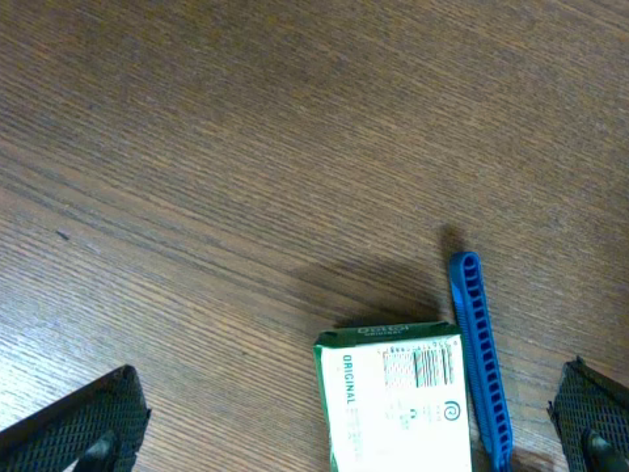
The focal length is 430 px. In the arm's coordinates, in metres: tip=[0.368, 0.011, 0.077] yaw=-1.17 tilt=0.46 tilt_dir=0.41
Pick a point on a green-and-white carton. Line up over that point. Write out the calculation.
Green-and-white carton: pixel (392, 382)
Where the gripper would land: (351, 319)
Error right in the image ≈ 0.015 m
Error up in the image ≈ -0.018 m
Image right, in the arm's axes = (cos(yaw), sin(yaw)) = (cos(-1.17), sin(-1.17)) = (0.390, -0.921)
Image up, in the arm's axes = (-sin(yaw), cos(yaw)) = (0.921, 0.390)
Move = error right × image right + error up × image up = 0.015 × (0.390, -0.921) + (-0.018) × (0.921, 0.390) = (-0.011, -0.021) m
New position = tip + move = (0.368, 0.011) + (-0.011, -0.021) = (0.357, -0.010) m
Length of the move = √((-0.011)² + (-0.021)²) = 0.024 m
Lined up before moving (within 0.02 m)? 0.024 ≥ 0.02, so no
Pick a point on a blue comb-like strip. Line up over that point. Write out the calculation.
Blue comb-like strip: pixel (464, 262)
Where the gripper would land: (351, 319)
Error right in the image ≈ 0.046 m
Error up in the image ≈ 0.024 m
Image right, in the arm's axes = (cos(yaw), sin(yaw)) = (cos(-1.17), sin(-1.17)) = (0.390, -0.921)
Image up, in the arm's axes = (-sin(yaw), cos(yaw)) = (0.921, 0.390)
Move = error right × image right + error up × image up = 0.046 × (0.390, -0.921) + 0.024 × (0.921, 0.390) = (0.040, -0.033) m
New position = tip + move = (0.368, 0.011) + (0.040, -0.033) = (0.408, -0.022) m
Length of the move = √(0.040² + (-0.033)²) = 0.052 m
Lined up before moving (within 0.02 m)? 0.052 ≥ 0.02, so no
